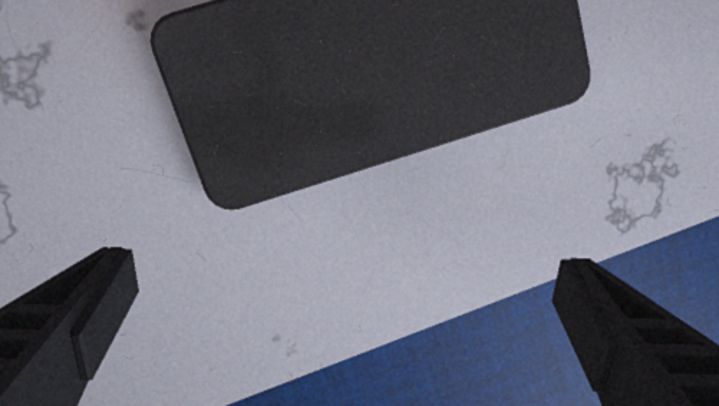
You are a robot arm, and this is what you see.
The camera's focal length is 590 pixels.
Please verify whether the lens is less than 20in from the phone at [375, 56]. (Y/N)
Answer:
Y
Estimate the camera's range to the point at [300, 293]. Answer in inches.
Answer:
I'd estimate 9.9in.
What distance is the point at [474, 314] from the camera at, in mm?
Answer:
Depth: 269mm.
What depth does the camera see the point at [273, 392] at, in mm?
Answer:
Somewhere near 266mm.
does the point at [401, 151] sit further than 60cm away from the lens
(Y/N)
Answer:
N
